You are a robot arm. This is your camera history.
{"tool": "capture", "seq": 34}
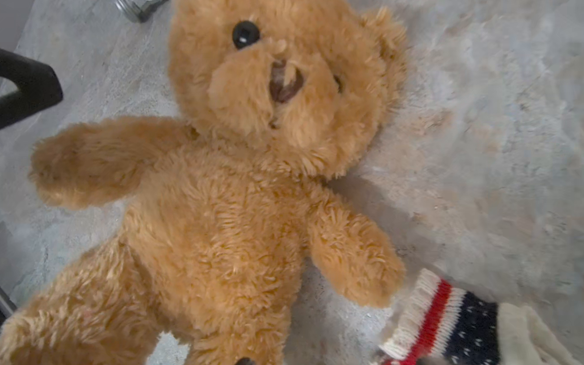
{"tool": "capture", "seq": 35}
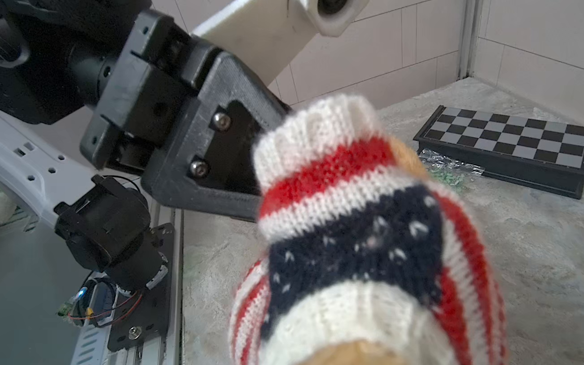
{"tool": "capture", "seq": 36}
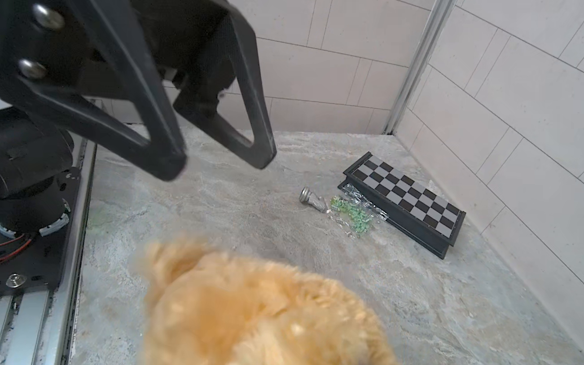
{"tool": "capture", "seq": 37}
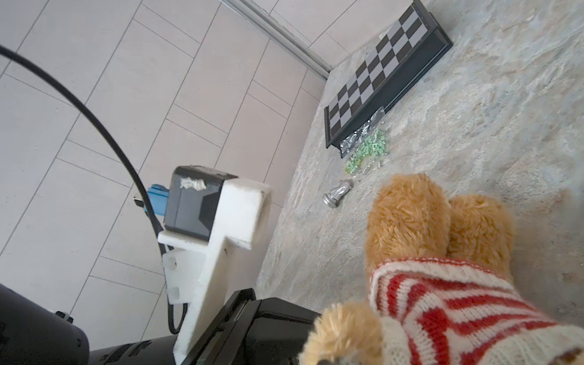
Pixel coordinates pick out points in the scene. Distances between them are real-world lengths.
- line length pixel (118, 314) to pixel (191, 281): 605mm
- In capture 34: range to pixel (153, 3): 342mm
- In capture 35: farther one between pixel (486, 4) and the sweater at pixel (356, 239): pixel (486, 4)
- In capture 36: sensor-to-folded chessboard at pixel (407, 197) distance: 595mm
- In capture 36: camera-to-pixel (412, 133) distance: 847mm
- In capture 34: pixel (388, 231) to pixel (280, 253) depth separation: 33mm
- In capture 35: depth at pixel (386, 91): 757mm
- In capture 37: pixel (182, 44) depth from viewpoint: 747mm
